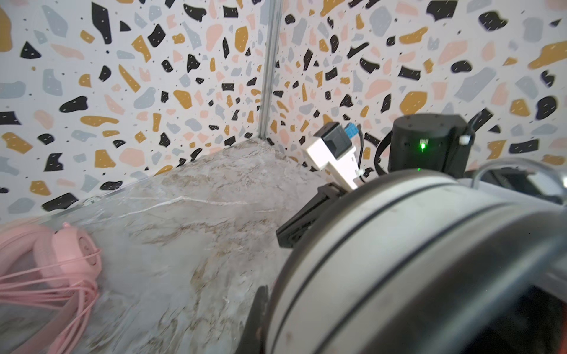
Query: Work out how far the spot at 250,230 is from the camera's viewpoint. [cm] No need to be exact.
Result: 51cm
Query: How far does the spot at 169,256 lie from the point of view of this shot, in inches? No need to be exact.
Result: 17in
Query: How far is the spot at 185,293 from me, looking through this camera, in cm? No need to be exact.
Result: 38cm
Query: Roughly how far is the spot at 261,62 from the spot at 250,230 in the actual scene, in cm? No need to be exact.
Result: 57cm
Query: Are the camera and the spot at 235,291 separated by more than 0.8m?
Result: No
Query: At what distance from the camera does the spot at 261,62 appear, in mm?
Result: 725mm
